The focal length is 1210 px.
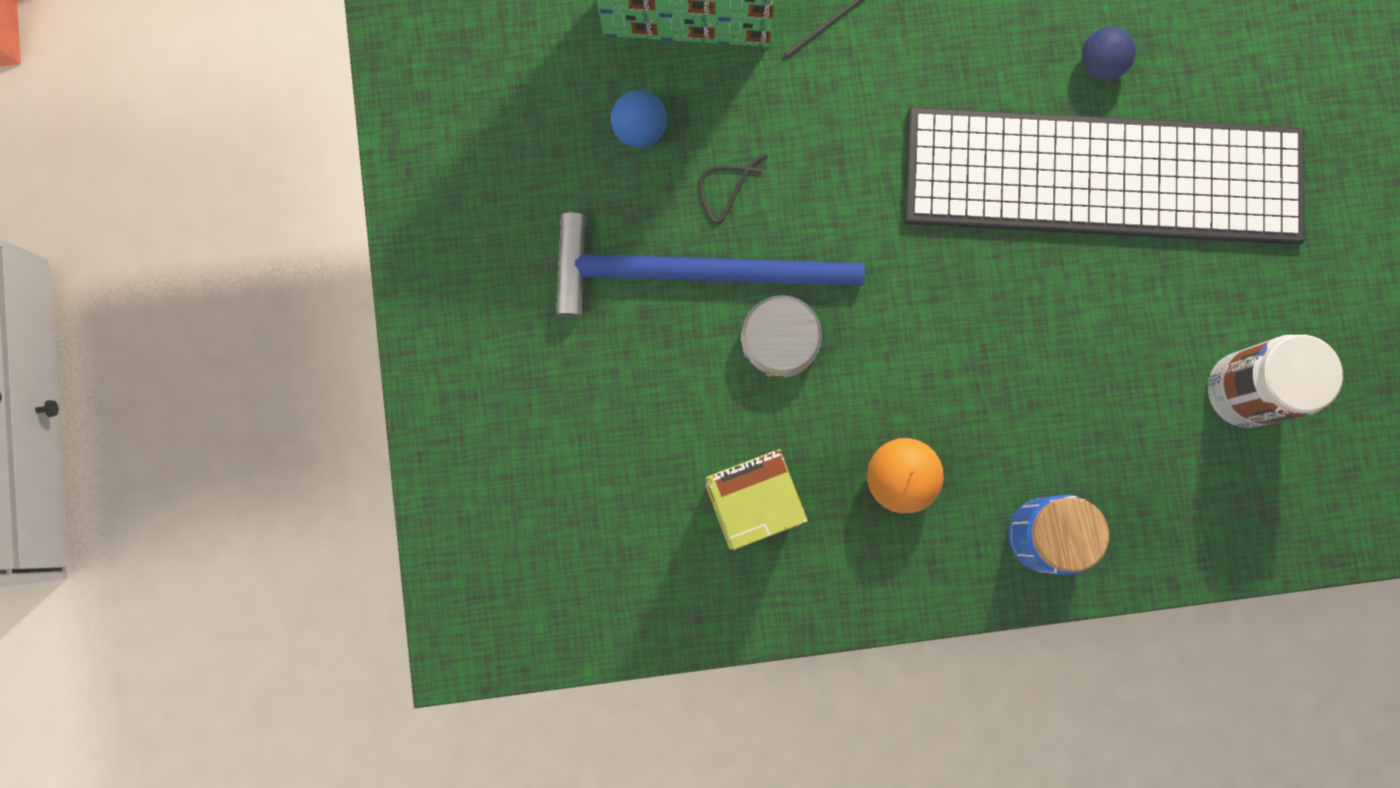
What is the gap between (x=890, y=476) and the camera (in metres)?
1.227

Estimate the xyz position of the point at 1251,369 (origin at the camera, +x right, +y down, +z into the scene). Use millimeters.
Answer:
(547, -24, 1197)

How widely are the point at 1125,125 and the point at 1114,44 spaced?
8.9 cm

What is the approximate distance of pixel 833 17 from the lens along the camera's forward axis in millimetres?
1351

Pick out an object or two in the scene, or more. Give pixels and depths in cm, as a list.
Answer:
- jar (1058, 534): 118.7 cm

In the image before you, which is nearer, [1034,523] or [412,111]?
[1034,523]

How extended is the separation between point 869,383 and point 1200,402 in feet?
1.174

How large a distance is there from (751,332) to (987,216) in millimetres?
290

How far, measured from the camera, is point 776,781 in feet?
6.154

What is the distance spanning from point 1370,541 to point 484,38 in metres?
1.109

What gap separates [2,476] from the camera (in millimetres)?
1752

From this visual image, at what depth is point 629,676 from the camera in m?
1.270

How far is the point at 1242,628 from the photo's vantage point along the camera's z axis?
1902 mm

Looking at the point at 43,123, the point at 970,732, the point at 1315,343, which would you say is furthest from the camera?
the point at 43,123

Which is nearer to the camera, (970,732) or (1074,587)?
(1074,587)

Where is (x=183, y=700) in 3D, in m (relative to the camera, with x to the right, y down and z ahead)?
(-0.810, 0.481, 1.893)

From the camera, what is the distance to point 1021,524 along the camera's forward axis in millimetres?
1234

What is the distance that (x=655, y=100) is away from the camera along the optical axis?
129.4cm
